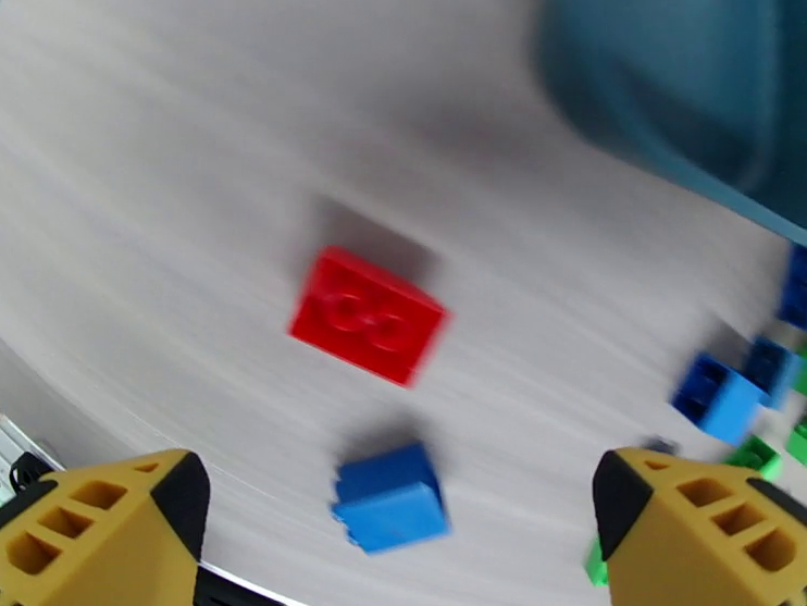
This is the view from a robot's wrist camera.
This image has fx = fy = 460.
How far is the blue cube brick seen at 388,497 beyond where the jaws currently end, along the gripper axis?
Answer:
That'd be 4.5 cm.
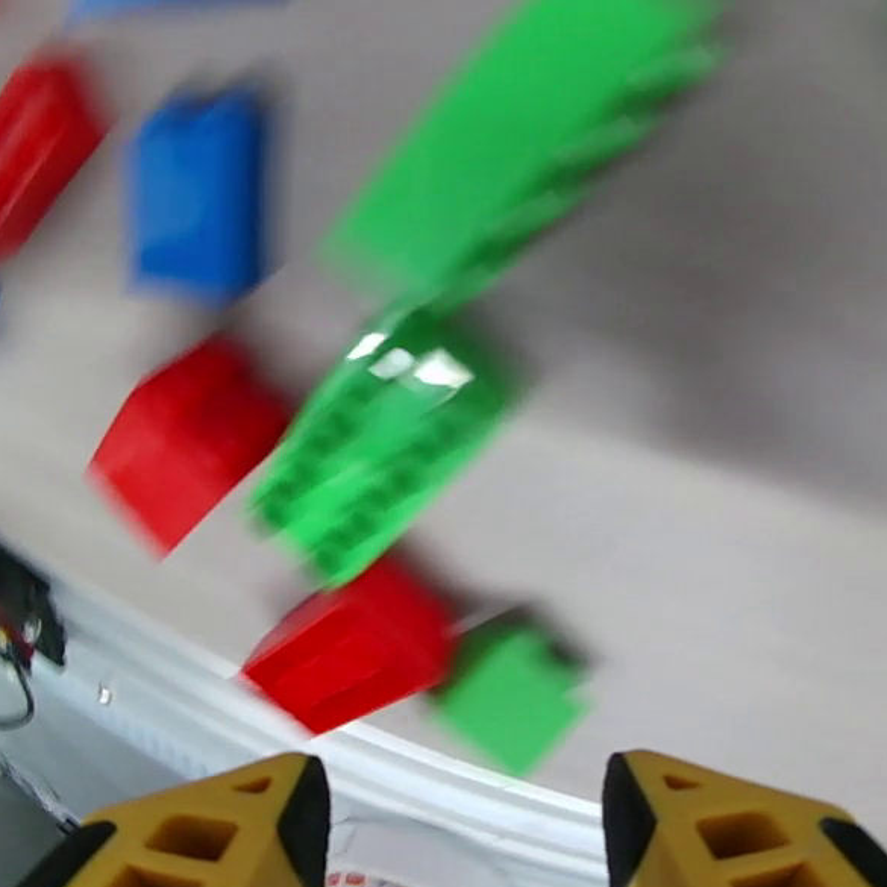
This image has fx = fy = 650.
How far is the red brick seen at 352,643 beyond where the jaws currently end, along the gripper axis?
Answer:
That'd be 5.9 cm.
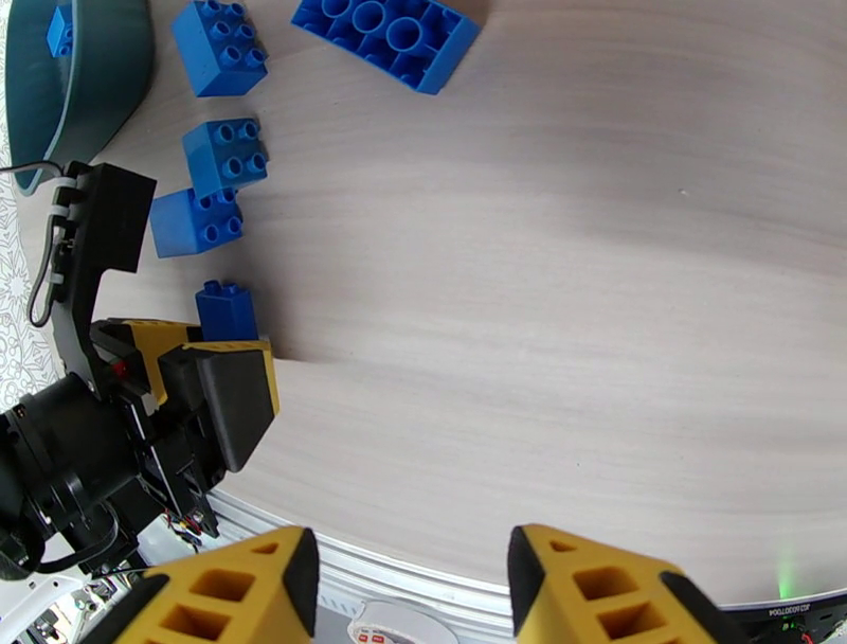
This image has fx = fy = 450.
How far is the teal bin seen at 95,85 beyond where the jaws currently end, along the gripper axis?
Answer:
That'd be 13.8 cm.
